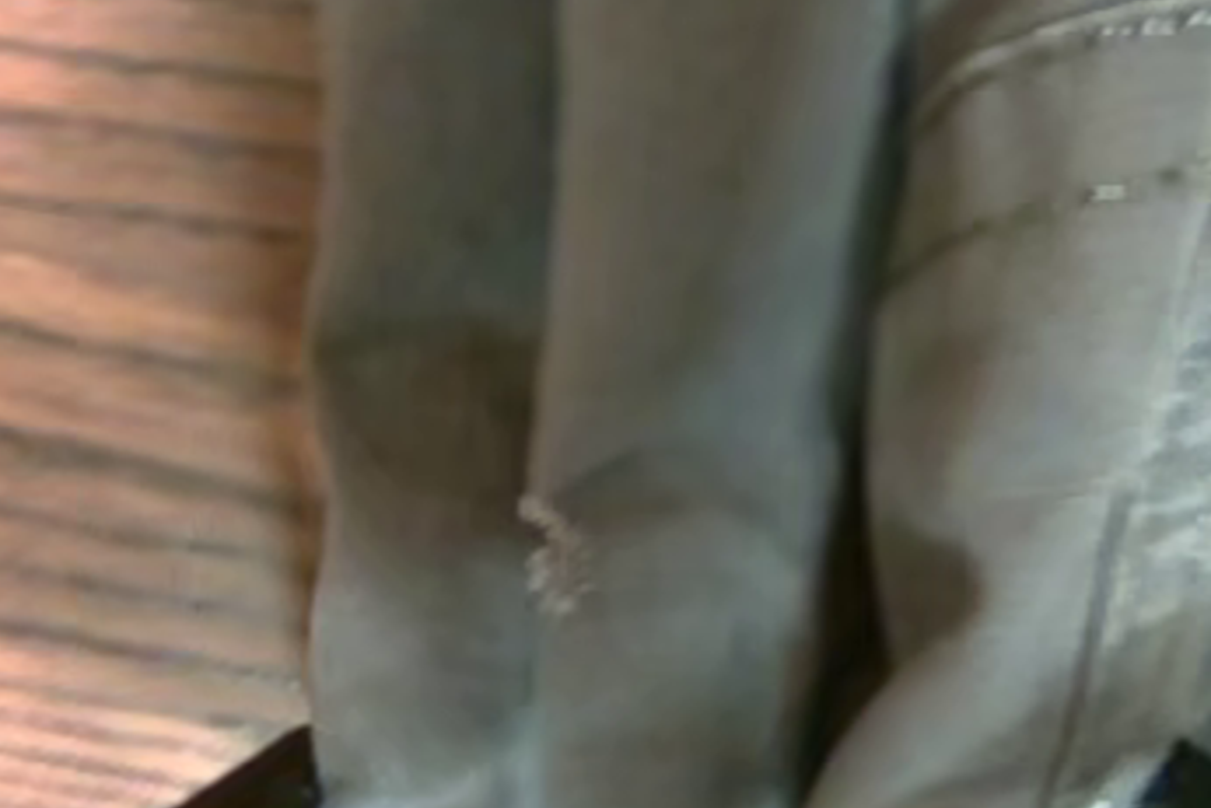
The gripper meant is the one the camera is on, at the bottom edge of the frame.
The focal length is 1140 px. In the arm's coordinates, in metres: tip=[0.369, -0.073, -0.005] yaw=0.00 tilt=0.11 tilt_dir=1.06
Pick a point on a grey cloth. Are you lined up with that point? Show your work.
Grey cloth: pixel (1093, 180)
Where the gripper would land: (742, 790)
Offset right in the image ≈ 0.024 m
Offset up in the image ≈ 0.051 m
Image right, in the arm's axes = (cos(yaw), sin(yaw)) = (cos(0.00), sin(0.00)) = (1.000, 0.000)
Image up, in the arm's axes = (-sin(yaw), cos(yaw)) = (0.000, 1.000)
Move = offset right * image right + offset up * image up = 0.024 * (1.000, 0.000) + 0.051 * (0.000, 1.000) = (0.024, 0.051) m
Target = tip + move = (0.369, -0.073) + (0.024, 0.051) = (0.393, -0.022) m
Length of the move = sqrt(0.024^2 + 0.051^2) = 0.056 m
Lined up (within 0.02 m)? 0.056 >= 0.02, so no
